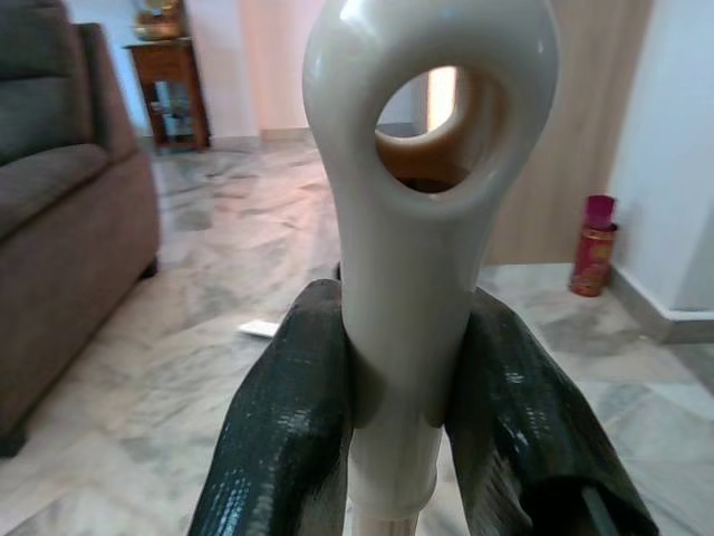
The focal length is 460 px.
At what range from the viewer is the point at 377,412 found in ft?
0.259

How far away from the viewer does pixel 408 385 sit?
7.4 cm

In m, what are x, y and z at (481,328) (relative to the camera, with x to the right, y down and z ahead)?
(0.020, 0.010, 0.076)

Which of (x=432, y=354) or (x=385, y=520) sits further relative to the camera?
(x=385, y=520)

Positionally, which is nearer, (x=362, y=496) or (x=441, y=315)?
(x=441, y=315)

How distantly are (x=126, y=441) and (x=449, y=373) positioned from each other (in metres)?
1.198

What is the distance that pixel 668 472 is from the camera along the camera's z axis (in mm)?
941

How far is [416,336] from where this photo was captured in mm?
68

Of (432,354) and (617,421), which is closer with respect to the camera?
(432,354)

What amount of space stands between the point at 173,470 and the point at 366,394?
3.590 ft

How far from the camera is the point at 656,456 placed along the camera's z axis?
38.17 inches

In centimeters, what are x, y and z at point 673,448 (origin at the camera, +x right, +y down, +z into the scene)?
(67.3, 39.1, 98.3)

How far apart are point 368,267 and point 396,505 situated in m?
0.068

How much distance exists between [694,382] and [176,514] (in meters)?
1.243

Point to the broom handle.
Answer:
(430, 166)

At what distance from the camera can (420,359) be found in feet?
0.232

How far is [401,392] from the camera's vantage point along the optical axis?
2.96 inches

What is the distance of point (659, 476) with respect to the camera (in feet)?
3.068
